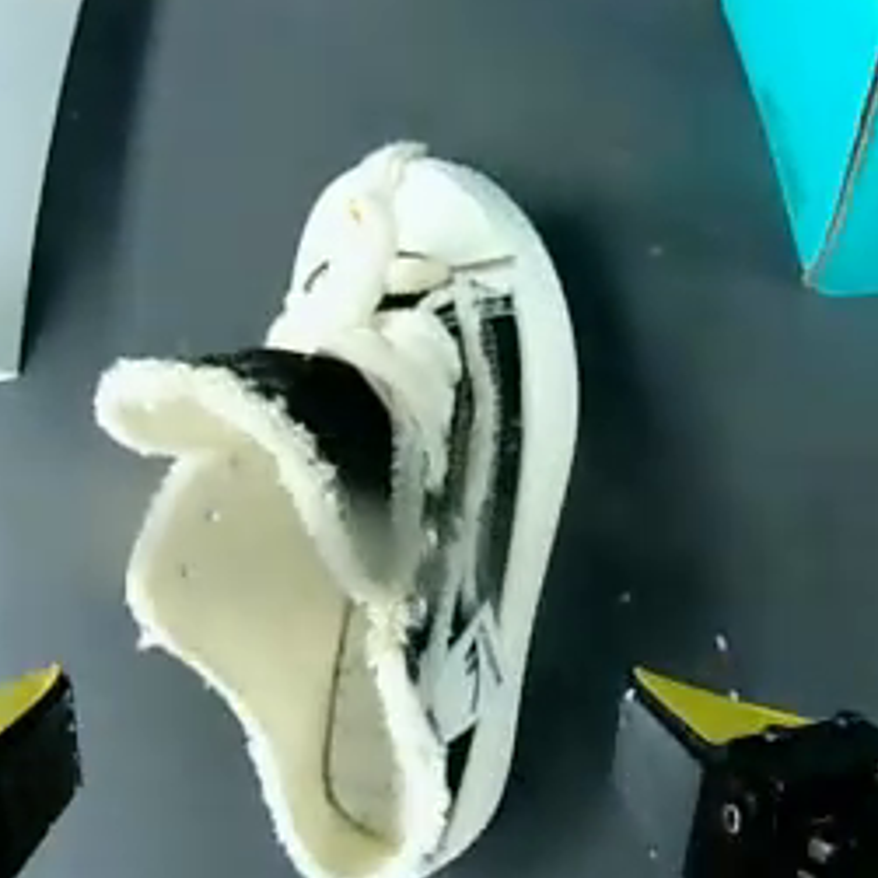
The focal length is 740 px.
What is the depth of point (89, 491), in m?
0.362
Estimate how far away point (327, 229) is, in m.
0.219
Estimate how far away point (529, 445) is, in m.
0.225
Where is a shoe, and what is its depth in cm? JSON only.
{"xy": [355, 515], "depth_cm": 15.6}
